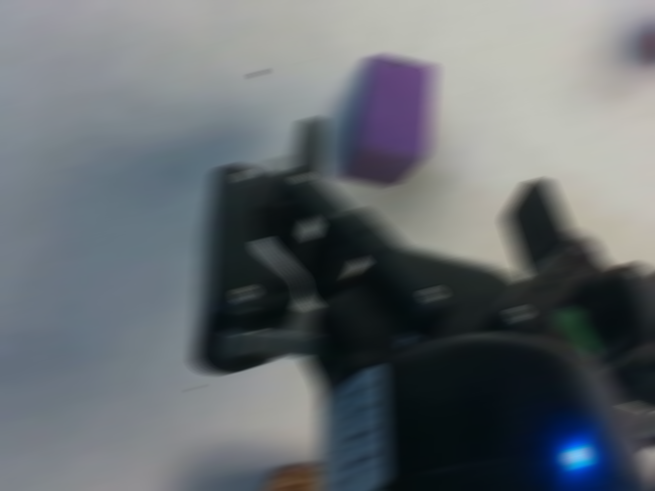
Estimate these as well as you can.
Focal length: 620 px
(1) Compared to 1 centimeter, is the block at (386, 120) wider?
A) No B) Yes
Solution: B
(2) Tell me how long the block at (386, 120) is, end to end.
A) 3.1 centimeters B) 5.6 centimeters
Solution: B
